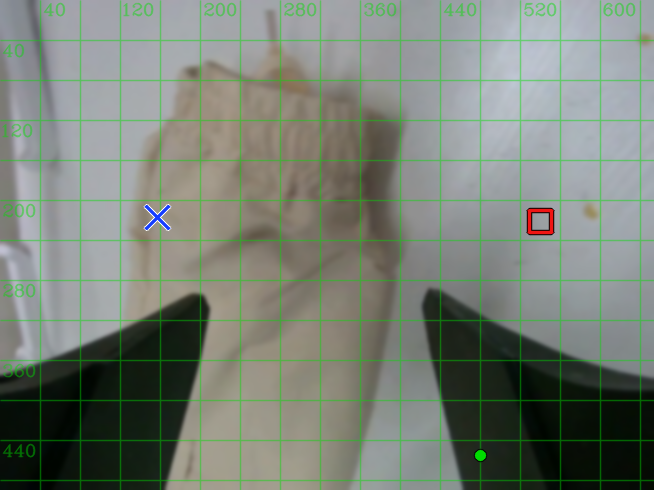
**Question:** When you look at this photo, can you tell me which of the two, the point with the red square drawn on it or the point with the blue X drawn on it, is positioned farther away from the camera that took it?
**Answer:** the point with the blue X drawn on it

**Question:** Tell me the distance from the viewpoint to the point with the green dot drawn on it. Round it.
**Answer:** roughly 10 centimeters

